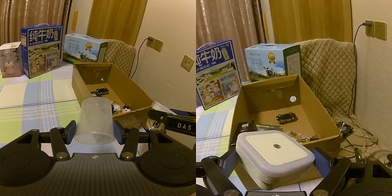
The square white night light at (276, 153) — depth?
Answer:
From the viewpoint of this photo, the square white night light at (276, 153) is 108 millimeters away.
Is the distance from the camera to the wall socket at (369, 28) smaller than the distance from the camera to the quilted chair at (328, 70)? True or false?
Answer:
True
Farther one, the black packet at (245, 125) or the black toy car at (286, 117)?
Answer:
Looking at the black packet at (245, 125) and the black toy car at (286, 117), the one further back is the black toy car.
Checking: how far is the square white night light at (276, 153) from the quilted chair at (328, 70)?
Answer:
The distance separating the square white night light at (276, 153) and the quilted chair at (328, 70) is roughly 831 millimeters.
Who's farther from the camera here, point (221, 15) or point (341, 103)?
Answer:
From the camera's viewpoint, the farther of point (221, 15) and point (341, 103) is point (221, 15).
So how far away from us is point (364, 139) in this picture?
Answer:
Point (364, 139) sits 814 millimeters from the camera.
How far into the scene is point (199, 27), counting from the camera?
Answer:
The camera depth at point (199, 27) is 1295 millimeters.
